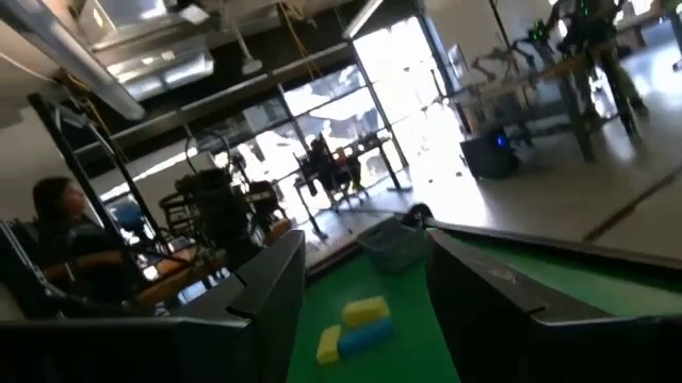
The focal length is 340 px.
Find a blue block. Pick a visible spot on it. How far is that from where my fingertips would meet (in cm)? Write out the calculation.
Where the fingertips would meet: at (369, 246), depth ≈ 10.9 cm
Blue block: at (366, 335), depth ≈ 39.4 cm
Ahead = object depth − fingertip depth = 39.4 − 10.9 = 28.5 cm
Right of the fingertips ≈ 2.4 cm
Down from the fingertips ≈ 15.2 cm
Straight-line distance = √(ahead² + right² + down²) = √(28.5² + 2.4² + 15.2²) = 32.4 cm
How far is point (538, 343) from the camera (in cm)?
5.6
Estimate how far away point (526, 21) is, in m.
1.818
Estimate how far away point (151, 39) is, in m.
2.423
